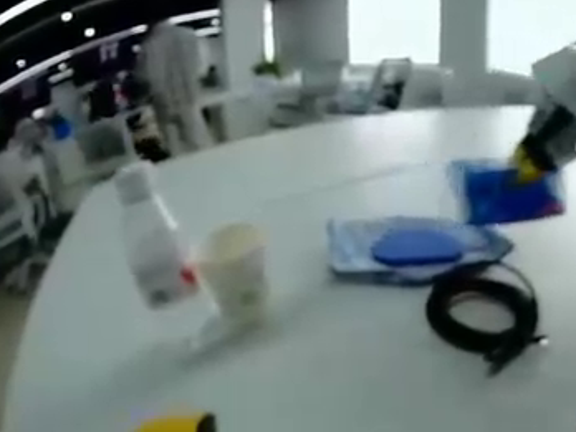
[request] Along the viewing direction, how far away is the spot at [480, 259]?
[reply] It's about 35.0cm away.
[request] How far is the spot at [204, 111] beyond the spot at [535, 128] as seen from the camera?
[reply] The gap is 277.4cm.
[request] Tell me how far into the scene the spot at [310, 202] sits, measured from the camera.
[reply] Approximately 59.0cm.
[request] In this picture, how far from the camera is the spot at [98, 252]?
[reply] Roughly 57.6cm from the viewpoint.
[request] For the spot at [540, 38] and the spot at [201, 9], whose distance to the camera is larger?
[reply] The spot at [201, 9] is more distant.
